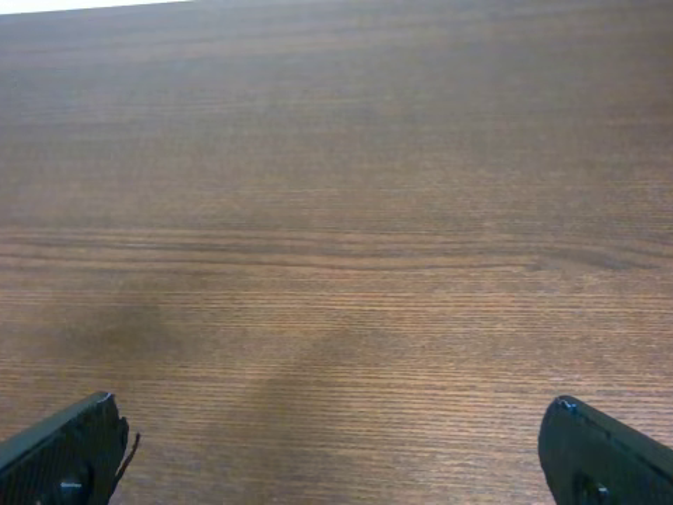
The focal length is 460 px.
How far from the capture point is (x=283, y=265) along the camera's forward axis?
0.28 meters

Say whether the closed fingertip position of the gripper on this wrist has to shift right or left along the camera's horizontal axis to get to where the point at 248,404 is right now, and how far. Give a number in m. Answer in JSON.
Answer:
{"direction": "left", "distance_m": 0.042}

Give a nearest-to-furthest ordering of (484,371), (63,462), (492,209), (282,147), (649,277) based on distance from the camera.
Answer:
1. (63,462)
2. (484,371)
3. (649,277)
4. (492,209)
5. (282,147)

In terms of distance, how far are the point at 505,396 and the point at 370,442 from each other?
6.8cm

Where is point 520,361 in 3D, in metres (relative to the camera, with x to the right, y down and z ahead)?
(0.092, 0.054, 0.228)

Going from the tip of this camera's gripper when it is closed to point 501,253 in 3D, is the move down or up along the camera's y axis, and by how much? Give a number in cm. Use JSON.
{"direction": "up", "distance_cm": 3.4}

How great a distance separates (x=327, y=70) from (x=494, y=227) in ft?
0.76

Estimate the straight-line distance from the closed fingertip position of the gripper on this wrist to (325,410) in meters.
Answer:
0.13

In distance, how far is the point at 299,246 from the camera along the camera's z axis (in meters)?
0.29

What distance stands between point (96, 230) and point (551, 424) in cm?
30.6

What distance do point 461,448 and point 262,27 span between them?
461 millimetres

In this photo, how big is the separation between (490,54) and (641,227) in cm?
22.3

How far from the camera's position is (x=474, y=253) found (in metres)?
0.27

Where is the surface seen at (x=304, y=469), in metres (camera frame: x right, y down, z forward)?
(-0.014, 0.097, 0.203)

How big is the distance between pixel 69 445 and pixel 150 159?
317 millimetres

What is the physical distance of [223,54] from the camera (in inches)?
18.05

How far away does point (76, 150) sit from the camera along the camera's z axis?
1.221ft

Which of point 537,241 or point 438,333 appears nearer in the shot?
point 438,333

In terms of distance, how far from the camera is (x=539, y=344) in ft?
0.76

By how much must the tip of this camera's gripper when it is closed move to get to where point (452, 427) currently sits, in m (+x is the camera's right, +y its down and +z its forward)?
(0.055, 0.046, 0.115)

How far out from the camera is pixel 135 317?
0.26m

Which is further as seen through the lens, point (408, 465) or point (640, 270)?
point (640, 270)

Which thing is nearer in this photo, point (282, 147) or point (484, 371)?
point (484, 371)

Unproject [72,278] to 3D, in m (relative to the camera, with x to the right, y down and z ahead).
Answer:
(-0.167, 0.016, 0.284)

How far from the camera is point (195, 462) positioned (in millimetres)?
208

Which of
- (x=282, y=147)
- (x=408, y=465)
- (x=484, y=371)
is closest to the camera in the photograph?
(x=408, y=465)

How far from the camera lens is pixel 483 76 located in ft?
1.29
